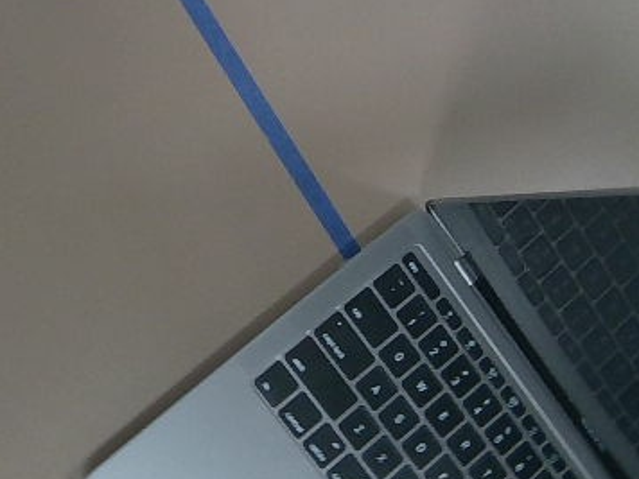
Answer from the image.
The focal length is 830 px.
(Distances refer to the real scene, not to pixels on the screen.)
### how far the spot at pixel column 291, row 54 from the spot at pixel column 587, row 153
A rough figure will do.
165 millimeters

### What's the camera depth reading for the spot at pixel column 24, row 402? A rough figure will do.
373 millimeters

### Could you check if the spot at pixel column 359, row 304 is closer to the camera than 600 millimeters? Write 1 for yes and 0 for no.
1

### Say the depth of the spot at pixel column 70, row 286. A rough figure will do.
375 millimeters

